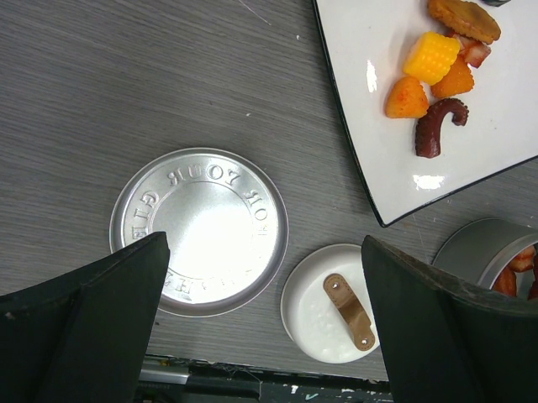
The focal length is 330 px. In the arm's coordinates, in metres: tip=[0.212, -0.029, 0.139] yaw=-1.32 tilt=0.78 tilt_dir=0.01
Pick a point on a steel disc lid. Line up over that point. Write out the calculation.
Steel disc lid: at (219, 209)
Spot straight below the gripper: (230, 203)
Gap right in the image ≈ -0.009 m
Gap up in the image ≈ -0.004 m
Image right, in the arm's axes = (cos(yaw), sin(yaw)) = (cos(-1.32), sin(-1.32)) = (0.248, -0.969)
Image up, in the arm's axes = (-sin(yaw), cos(yaw)) = (0.969, 0.248)
Move = gap right × image right + gap up × image up = -0.009 × (0.248, -0.969) + (-0.004) × (0.969, 0.248) = (-0.006, 0.008) m
Goal = tip + move = (0.212, -0.029) + (-0.006, 0.008) = (0.206, -0.021) m
Distance to move = √((-0.006)² + 0.008²) = 0.010 m
Lined up before the move (within 0.02 m)? 0.010 < 0.02, so yes
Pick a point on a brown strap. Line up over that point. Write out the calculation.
Brown strap: at (337, 287)
Spot straight below the gripper: (230, 203)
Gap right in the image ≈ 0.085 m
Gap up in the image ≈ -0.069 m
Image right, in the arm's axes = (cos(yaw), sin(yaw)) = (cos(-1.32), sin(-1.32)) = (0.248, -0.969)
Image up, in the arm's axes = (-sin(yaw), cos(yaw)) = (0.969, 0.248)
Move = gap right × image right + gap up × image up = 0.085 × (0.248, -0.969) + (-0.069) × (0.969, 0.248) = (-0.046, -0.099) m
Goal = tip + move = (0.212, -0.029) + (-0.046, -0.099) = (0.166, -0.128) m
Distance to move = √((-0.046)² + (-0.099)²) = 0.109 m
Lined up before the move (within 0.02 m)? 0.109 ≥ 0.02, so no
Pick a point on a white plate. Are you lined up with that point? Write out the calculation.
White plate: at (368, 35)
Spot straight below the gripper: (230, 203)
Gap right in the image ≈ 0.108 m
Gap up in the image ≈ 0.135 m
Image right, in the arm's axes = (cos(yaw), sin(yaw)) = (cos(-1.32), sin(-1.32)) = (0.248, -0.969)
Image up, in the arm's axes = (-sin(yaw), cos(yaw)) = (0.969, 0.248)
Move = gap right × image right + gap up × image up = 0.108 × (0.248, -0.969) + 0.135 × (0.969, 0.248) = (0.158, -0.071) m
Goal = tip + move = (0.212, -0.029) + (0.158, -0.071) = (0.370, -0.100) m
Distance to move = √(0.158² + (-0.071)²) = 0.173 m
Lined up (within 0.02 m)? 0.173 ≥ 0.02, so no
